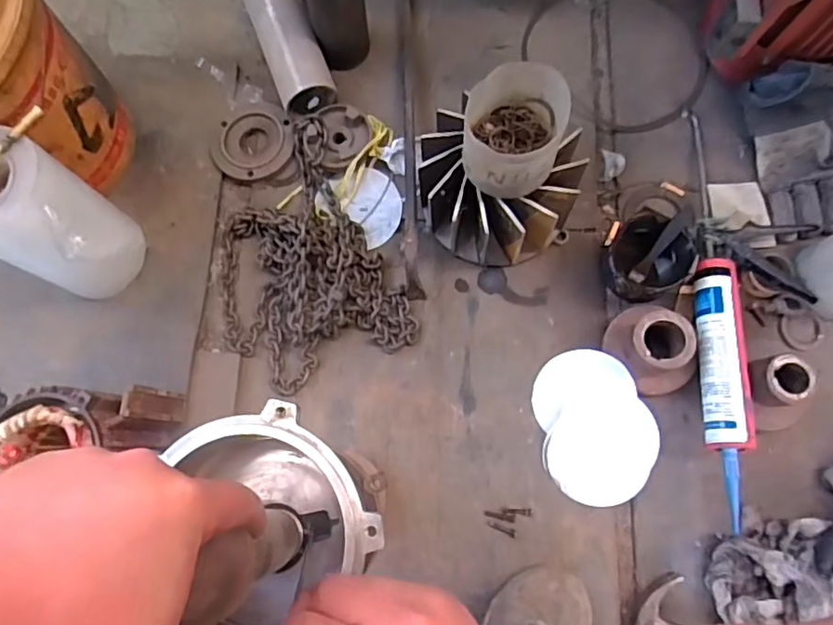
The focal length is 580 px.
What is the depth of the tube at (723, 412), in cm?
72.9
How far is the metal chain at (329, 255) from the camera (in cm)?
82.8
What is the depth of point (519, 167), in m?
0.636
